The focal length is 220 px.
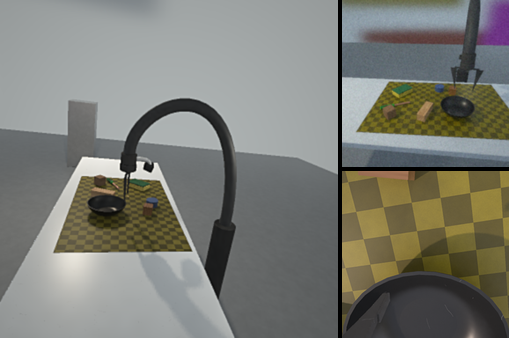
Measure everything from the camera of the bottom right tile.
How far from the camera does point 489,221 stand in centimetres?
20.5

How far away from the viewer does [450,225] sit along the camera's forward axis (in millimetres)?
209

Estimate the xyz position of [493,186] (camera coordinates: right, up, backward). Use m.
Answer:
(0.061, 0.061, -0.195)

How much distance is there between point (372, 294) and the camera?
0.672ft

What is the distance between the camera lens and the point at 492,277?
22.2 cm

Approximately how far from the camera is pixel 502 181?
7.62 inches

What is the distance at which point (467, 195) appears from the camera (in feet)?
0.656

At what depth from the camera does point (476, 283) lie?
0.226 meters

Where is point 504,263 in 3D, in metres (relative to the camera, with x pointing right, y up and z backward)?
(0.078, -0.009, -0.217)

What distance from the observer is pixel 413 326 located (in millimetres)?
243

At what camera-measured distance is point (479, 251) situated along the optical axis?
0.704 ft
